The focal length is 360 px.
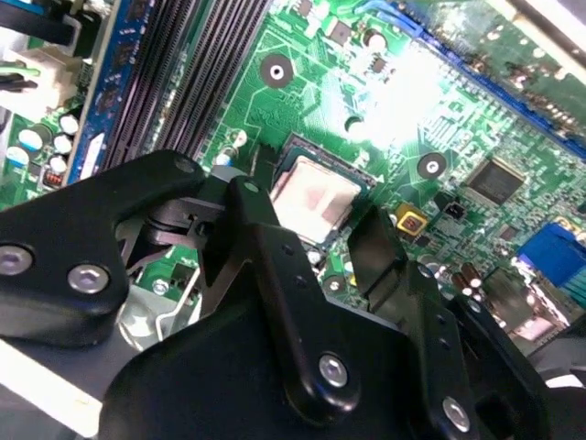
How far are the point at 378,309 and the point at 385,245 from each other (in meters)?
0.027

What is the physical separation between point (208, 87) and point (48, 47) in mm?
52

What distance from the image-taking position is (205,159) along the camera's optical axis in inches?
5.81

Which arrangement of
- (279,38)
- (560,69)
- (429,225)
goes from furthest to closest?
1. (429,225)
2. (279,38)
3. (560,69)

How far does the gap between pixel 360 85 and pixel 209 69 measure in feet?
0.183

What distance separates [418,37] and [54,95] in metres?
0.119

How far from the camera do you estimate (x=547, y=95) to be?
0.092 meters

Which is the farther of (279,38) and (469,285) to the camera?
(469,285)

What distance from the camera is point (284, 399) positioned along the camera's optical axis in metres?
0.063

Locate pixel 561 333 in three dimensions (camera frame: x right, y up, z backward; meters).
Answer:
(0.099, -0.042, -0.131)

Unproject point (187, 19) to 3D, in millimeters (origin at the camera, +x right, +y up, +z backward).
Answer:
(-35, 66, -120)

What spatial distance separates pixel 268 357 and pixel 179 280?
4.83 inches

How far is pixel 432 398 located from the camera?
0.070 metres

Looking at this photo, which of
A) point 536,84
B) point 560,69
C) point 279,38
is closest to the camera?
point 560,69

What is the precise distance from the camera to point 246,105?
0.454 ft

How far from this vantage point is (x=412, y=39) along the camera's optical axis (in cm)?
12.8

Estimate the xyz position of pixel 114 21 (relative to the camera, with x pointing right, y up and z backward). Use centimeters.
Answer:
(-4.6, 5.1, -9.4)

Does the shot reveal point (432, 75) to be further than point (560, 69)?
Yes

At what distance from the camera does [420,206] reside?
0.535 ft

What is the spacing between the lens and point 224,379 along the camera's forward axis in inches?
2.41

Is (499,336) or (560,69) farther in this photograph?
(499,336)

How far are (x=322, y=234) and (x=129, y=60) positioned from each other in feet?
0.328

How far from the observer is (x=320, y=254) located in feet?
0.569
